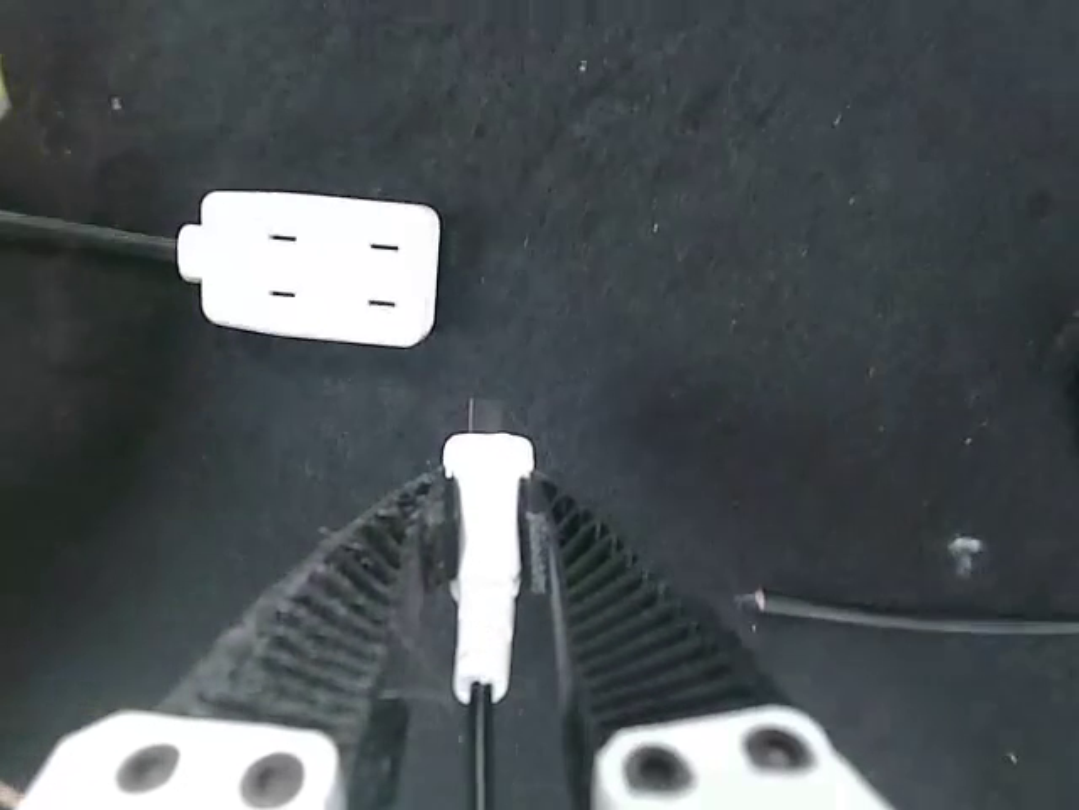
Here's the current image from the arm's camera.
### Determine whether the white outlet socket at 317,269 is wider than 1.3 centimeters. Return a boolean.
True

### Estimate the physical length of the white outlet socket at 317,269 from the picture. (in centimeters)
close to 5.6 centimeters

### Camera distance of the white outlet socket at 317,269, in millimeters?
It's about 160 millimeters away.

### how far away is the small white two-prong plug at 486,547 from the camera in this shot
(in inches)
It's about 5.0 inches away.

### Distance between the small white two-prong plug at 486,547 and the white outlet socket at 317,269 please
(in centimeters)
It comes to 7.2 centimeters.

